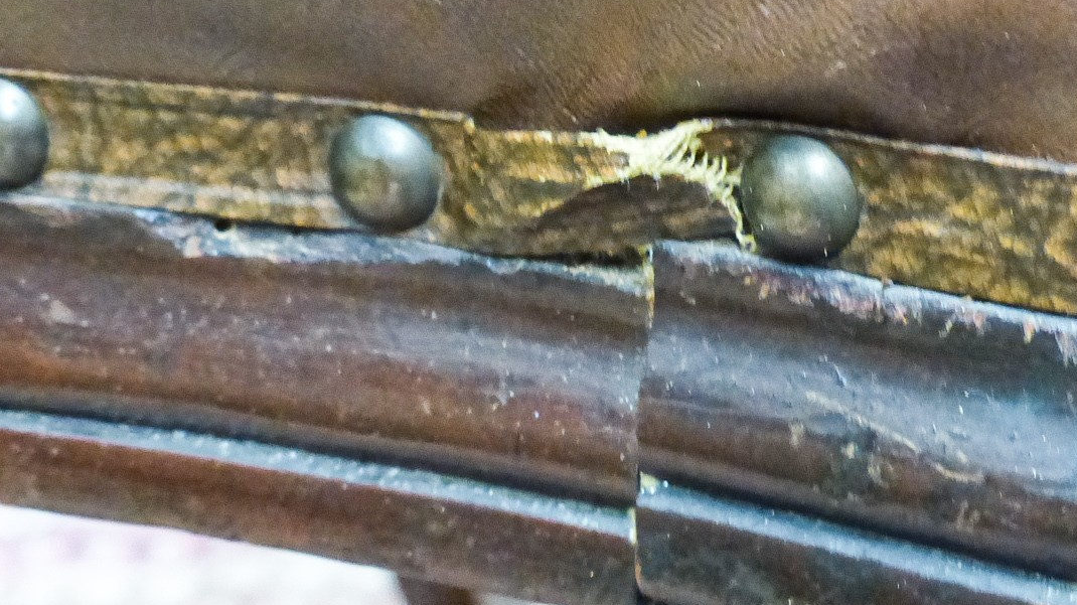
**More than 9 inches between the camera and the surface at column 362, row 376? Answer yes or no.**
yes

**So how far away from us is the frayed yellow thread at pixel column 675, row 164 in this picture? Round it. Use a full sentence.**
The frayed yellow thread at pixel column 675, row 164 appears at a camera distance of 27 centimeters.

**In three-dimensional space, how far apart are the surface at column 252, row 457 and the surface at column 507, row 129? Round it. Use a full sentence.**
Measured in 3D, the distance from the surface at column 252, row 457 to the surface at column 507, row 129 is 4 centimeters.

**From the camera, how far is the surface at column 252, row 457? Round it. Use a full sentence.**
The surface at column 252, row 457 appears at a camera distance of 29 centimeters.

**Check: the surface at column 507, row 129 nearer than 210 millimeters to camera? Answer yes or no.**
no

